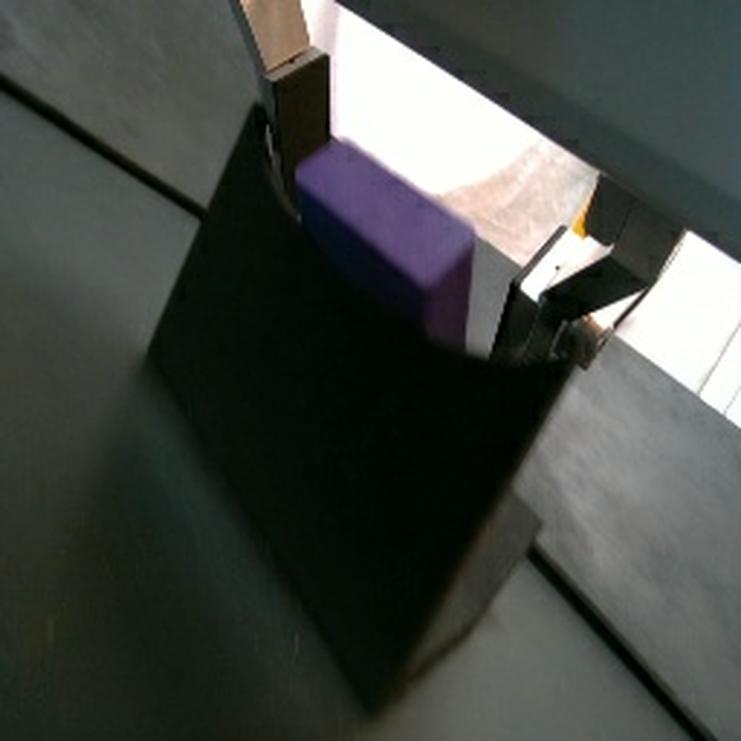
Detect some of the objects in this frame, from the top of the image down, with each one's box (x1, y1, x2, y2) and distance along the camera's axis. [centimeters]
black holder box: [151, 113, 570, 706], 11.0 cm
purple block: [295, 142, 475, 347], 11.2 cm

